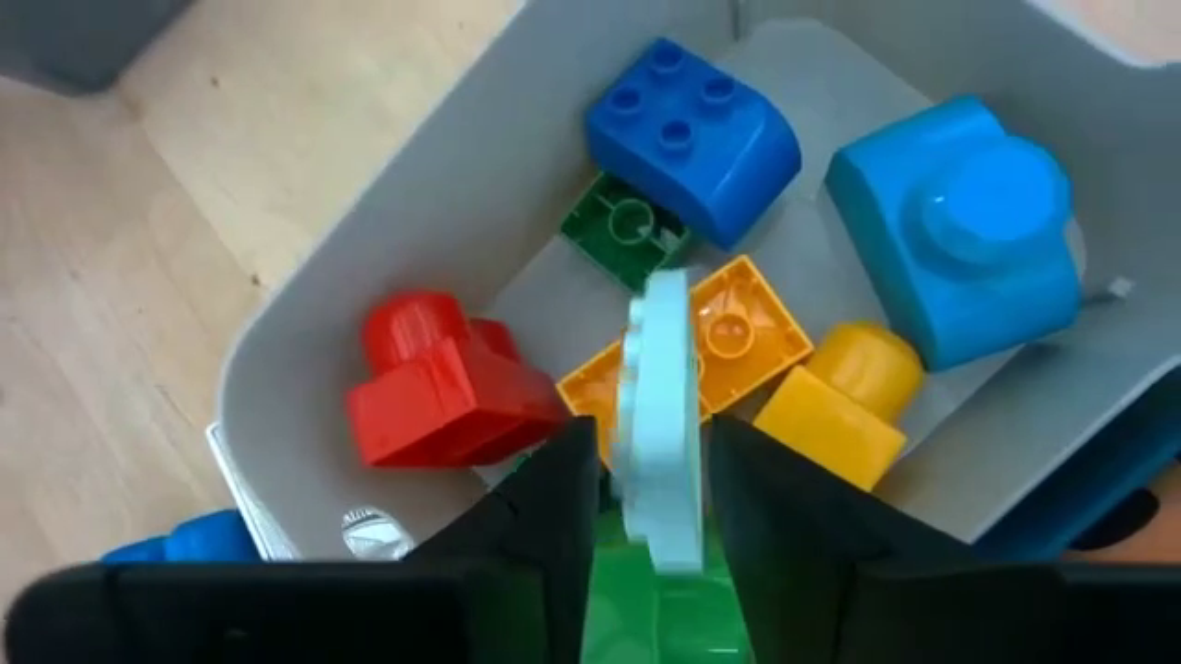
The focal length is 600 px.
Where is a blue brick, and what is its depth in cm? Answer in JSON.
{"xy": [692, 126], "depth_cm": 14.4}
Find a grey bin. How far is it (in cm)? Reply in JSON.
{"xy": [325, 323], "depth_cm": 14.0}
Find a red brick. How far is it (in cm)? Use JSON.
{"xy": [440, 399], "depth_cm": 13.1}
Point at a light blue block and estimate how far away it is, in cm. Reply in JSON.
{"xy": [659, 399], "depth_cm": 9.2}
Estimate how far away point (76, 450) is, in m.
0.242
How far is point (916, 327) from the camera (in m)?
0.142
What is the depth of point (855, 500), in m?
0.070
